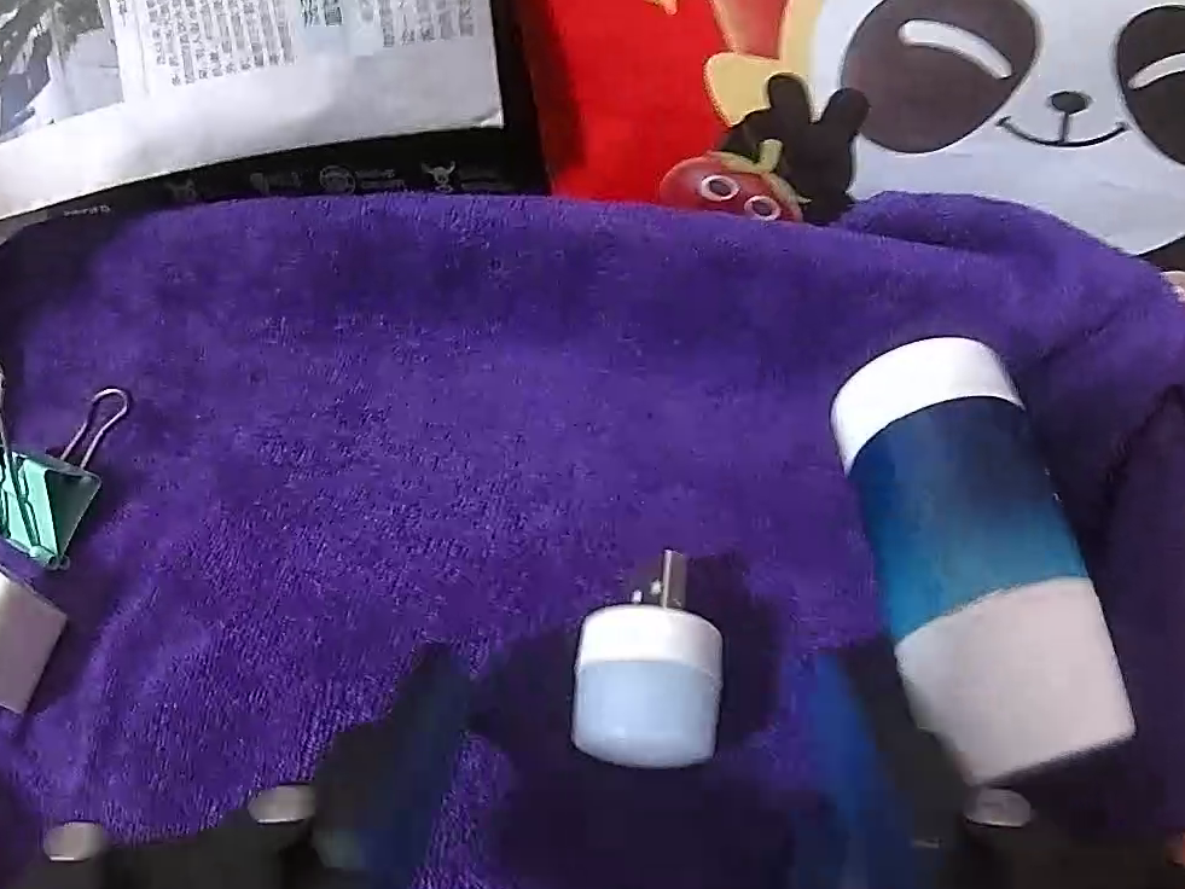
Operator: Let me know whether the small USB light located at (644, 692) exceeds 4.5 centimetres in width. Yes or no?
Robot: No
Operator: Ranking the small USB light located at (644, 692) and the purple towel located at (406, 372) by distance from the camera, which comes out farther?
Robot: purple towel
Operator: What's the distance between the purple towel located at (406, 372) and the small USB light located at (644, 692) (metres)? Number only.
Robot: 0.098
